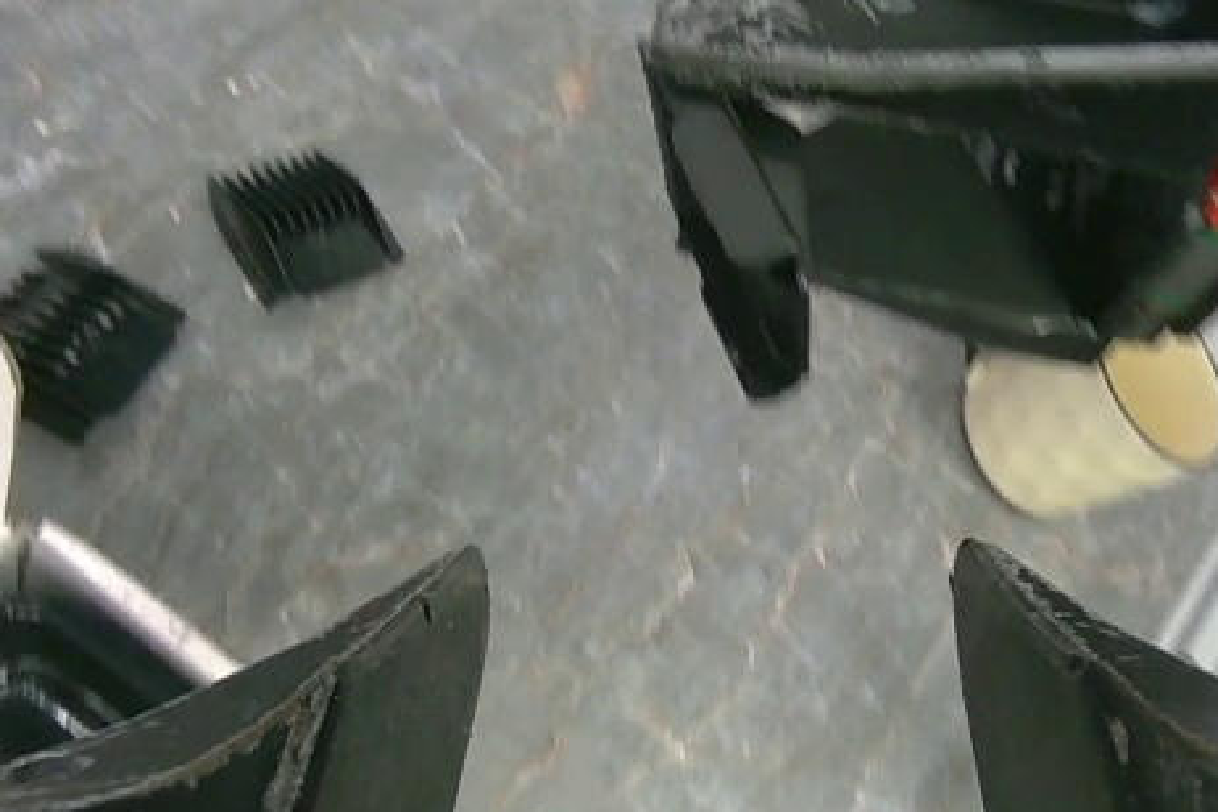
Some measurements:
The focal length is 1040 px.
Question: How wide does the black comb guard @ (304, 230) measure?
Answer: 1.9 inches

